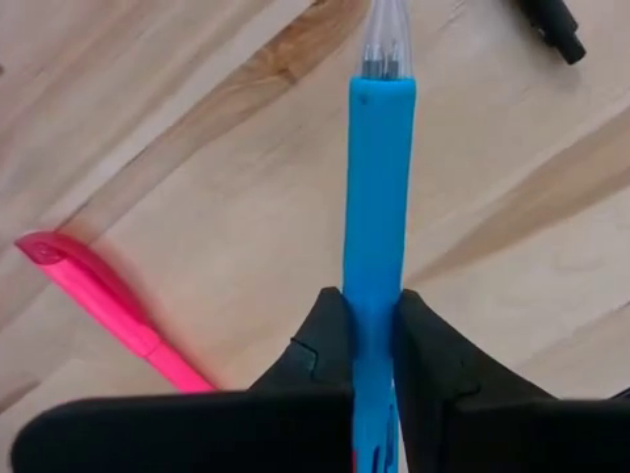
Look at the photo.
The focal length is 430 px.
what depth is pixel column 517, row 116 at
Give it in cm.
About 14.8 cm
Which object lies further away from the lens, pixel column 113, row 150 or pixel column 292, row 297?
Pixel column 292, row 297
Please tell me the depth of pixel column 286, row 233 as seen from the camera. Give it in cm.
About 16.5 cm
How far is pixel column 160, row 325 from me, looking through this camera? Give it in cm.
About 18.0 cm
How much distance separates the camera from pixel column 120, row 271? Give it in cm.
About 17.0 cm
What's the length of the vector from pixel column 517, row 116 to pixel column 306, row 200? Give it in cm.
About 8.2 cm
